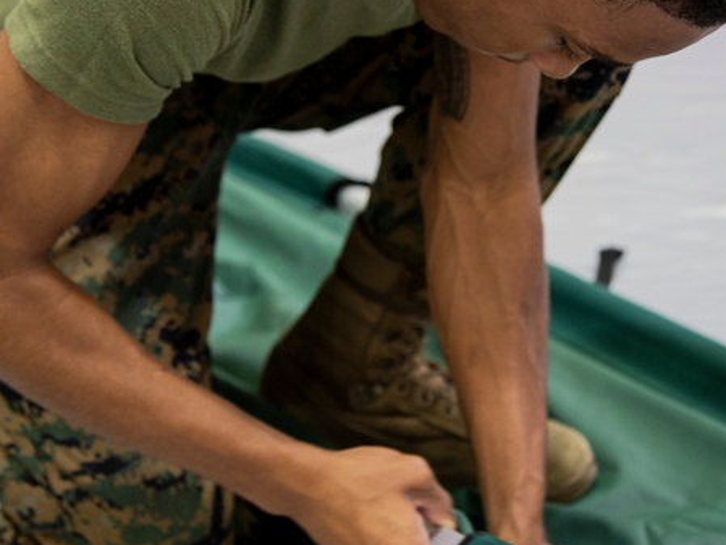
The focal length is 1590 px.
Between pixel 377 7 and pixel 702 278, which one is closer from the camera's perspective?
pixel 377 7

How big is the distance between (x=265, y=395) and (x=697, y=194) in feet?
2.26

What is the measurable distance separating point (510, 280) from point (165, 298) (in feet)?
0.99

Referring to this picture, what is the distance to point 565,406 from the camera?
1610 millimetres

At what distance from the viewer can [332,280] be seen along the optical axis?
158cm

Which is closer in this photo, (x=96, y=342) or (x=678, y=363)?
(x=96, y=342)

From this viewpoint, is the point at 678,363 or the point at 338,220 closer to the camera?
the point at 678,363

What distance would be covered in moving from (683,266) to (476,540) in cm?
78

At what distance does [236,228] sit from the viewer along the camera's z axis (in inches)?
77.8

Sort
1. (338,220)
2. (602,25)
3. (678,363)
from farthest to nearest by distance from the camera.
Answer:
(338,220), (678,363), (602,25)

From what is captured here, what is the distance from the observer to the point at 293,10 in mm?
1178

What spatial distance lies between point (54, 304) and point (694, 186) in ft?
3.62

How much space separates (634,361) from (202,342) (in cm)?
49

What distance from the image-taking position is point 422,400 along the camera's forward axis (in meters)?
1.56

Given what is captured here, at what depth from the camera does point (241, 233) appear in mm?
1967

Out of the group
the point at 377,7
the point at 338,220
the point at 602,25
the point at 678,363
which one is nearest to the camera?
the point at 602,25

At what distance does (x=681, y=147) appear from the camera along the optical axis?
84.3 inches

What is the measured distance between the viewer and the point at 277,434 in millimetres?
1207

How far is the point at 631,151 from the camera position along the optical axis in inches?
85.0

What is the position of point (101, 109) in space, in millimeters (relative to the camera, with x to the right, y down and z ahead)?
(-176, -110, 1064)

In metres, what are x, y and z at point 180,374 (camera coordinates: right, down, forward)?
(-0.15, 0.08, 1.29)

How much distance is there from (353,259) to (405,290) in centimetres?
6

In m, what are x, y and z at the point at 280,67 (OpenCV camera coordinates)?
(-0.07, -0.17, 1.27)
